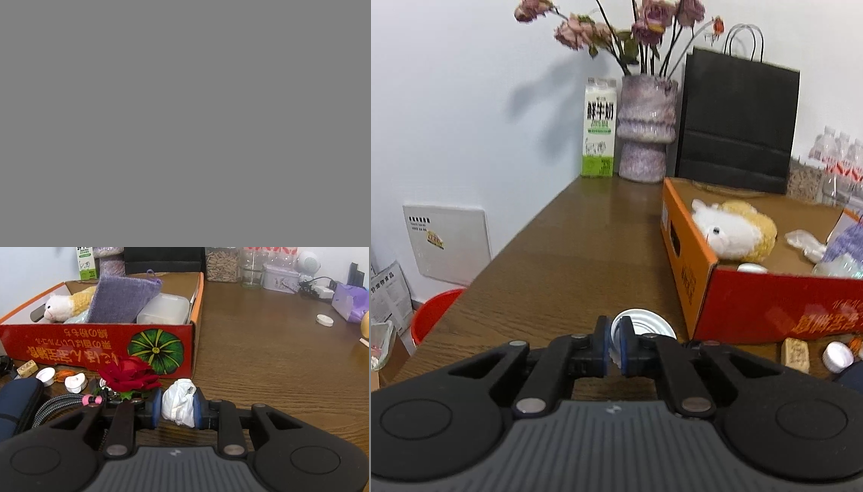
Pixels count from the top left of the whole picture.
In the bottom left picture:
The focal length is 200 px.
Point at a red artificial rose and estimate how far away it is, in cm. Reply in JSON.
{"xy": [127, 374], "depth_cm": 17.5}
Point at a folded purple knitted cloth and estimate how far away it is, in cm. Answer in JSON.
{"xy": [125, 300], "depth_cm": 22.5}
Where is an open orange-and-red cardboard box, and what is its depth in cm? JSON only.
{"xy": [96, 346], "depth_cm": 21.0}
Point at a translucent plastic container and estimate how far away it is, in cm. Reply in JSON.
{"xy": [164, 309], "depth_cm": 29.3}
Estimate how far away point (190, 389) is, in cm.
12.7
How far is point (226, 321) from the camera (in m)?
0.345
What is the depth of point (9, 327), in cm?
21.9
